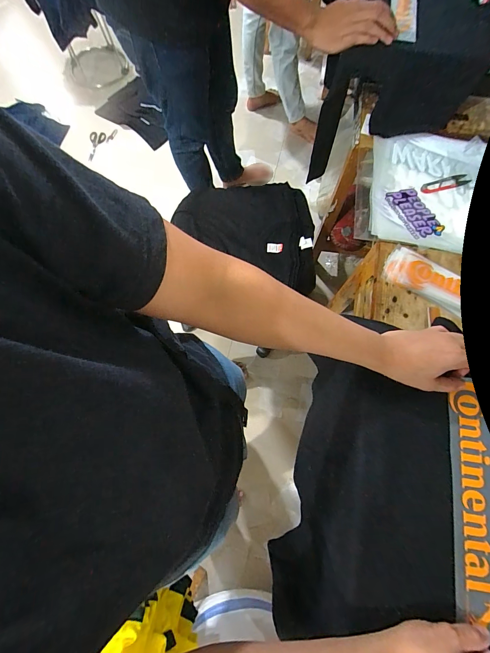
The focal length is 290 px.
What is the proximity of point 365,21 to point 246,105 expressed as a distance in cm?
130.7

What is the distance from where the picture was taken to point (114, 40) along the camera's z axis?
1.79 m

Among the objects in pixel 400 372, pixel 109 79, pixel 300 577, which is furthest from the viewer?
pixel 109 79

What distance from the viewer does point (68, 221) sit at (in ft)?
0.56

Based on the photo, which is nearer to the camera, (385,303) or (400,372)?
(400,372)

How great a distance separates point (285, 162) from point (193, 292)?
163.1 cm

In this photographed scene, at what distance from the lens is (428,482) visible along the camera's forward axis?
0.38 m

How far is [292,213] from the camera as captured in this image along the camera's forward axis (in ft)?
3.36

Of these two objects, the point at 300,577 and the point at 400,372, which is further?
the point at 300,577

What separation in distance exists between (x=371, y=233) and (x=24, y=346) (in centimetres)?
63.1

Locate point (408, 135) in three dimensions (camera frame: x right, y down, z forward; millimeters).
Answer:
(386, -451, 693)

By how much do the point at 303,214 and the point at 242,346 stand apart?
584mm

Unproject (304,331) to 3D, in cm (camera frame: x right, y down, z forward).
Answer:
(6.2, 0.5, 30.3)

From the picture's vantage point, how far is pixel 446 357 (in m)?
0.35

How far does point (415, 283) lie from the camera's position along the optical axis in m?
0.58

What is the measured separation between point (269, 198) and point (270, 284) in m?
0.88

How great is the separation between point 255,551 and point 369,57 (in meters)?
1.51

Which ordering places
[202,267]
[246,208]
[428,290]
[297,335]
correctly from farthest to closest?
[246,208] > [428,290] > [297,335] > [202,267]

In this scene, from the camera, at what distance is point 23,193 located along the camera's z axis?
0.15m

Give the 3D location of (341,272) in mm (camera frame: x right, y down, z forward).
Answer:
(472, -263, 1433)

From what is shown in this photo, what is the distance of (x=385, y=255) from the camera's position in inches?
23.92

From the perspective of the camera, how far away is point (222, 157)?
4.786 ft

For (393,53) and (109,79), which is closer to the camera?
(393,53)
